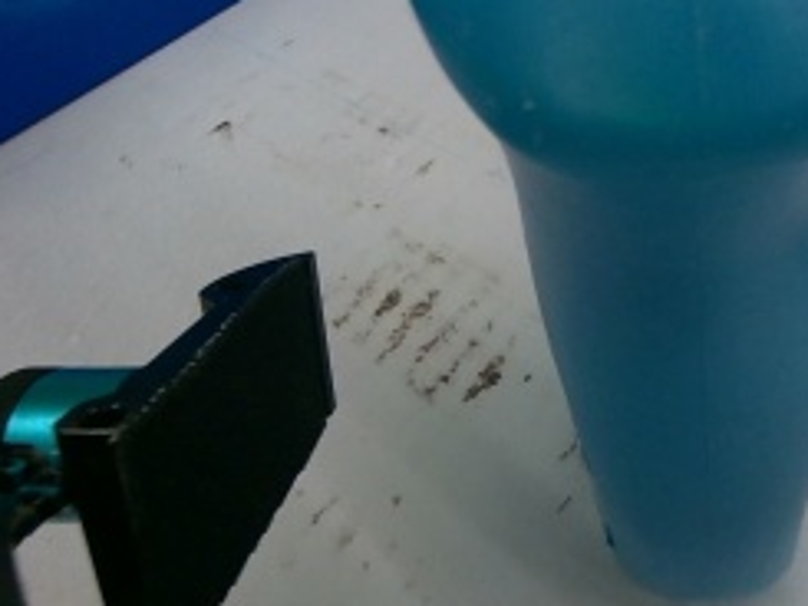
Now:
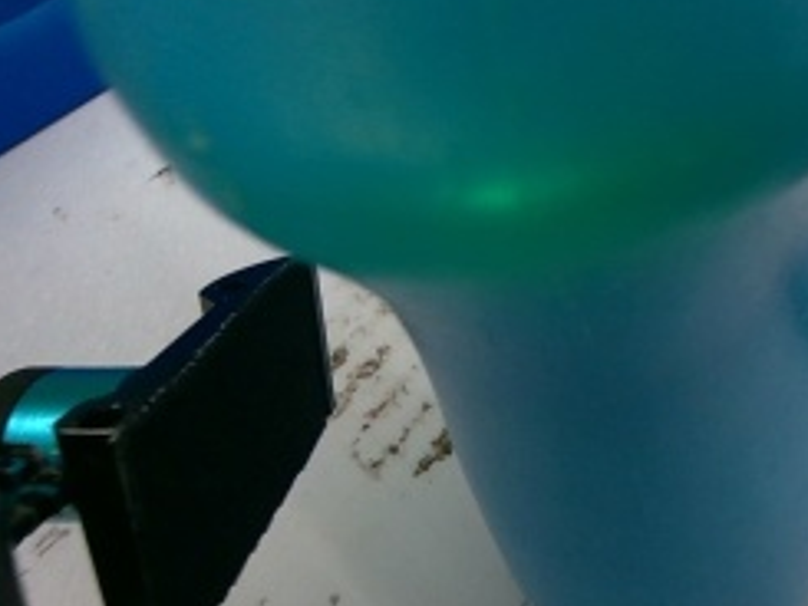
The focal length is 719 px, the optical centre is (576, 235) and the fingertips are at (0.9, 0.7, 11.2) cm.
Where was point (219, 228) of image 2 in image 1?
[278, 181]
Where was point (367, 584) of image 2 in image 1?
[424, 489]
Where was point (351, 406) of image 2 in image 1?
[405, 341]
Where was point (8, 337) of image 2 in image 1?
[88, 272]
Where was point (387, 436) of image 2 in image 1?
[439, 367]
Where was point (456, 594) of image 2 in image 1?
[502, 498]
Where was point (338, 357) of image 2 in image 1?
[392, 298]
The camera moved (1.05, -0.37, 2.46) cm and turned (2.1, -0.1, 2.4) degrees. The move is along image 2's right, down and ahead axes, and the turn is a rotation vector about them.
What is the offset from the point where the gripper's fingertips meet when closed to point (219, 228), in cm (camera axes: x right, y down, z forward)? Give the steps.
In image 1: (278, 181)
Lens distortion: small
With the camera's turn undone = (278, 181) rotated by (-2.1, 0.1, -2.4) degrees = (279, 220)
Parallax in x = 279 − 219 = 60 px
Pixels from centre = 279 − 576 = -297 px
Depth = (focal length × move right − pixels from centre × move ahead) ÷ parallax = (719 × 1.05 − (-297) × 2.46) ÷ 60 = (754.95 − (-730.62)) ÷ 60 = 1485.57 ÷ 60 = 24.8 cm
Right of the camera = (x − centre x) × depth ÷ focal length = (219 − 576) × 24.8 ÷ 719 = -12.3 cm
Down from the camera = (y − centre y) × depth ÷ focal length = (228 − 235) × 24.8 ÷ 719 = -0.2 cm
Offset = (right, down, depth) − fingertips = (-12.3, -0.2, 24.8) − (0.9, 0.7, 11.2) = (-13.2, -0.9, 13.6) cm
Between the fingers? no
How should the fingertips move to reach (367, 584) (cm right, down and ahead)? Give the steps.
In image 1: (424, 489)
Lens distortion: small
With the camera's turn undone = (424, 489) rotated by (-2.1, 0.1, -2.4) degrees = (435, 525)
Parallax in x = 435 − 367 = 68 px
Pixels from centre = 435 − 576 = -141 px
Depth = (focal length × move right − pixels from centre × move ahead) ÷ parallax = (719 × 1.05 − (-141) × 2.46) ÷ 68 = (754.95 − (-346.86)) ÷ 68 = 1101.81 ÷ 68 = 16.2 cm
Right of the camera = (x − centre x) × depth ÷ focal length = (367 − 576) × 16.2 ÷ 719 = -4.7 cm
Down from the camera = (y − centre y) × depth ÷ focal length = (584 − 235) × 16.2 ÷ 719 = 7.9 cm
Offset = (right, down, depth) − fingertips = (-4.7, 7.9, 16.2) − (0.9, 0.7, 11.2) = (-5.6, 7.2, 5.0) cm
Between the fingers? no
